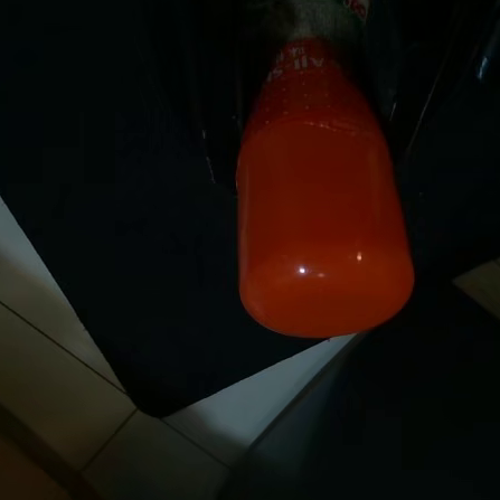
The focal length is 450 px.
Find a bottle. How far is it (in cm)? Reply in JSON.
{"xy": [327, 264], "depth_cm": 6.2}
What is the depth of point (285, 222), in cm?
6.4
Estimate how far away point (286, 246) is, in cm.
6.4
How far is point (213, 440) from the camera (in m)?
0.816
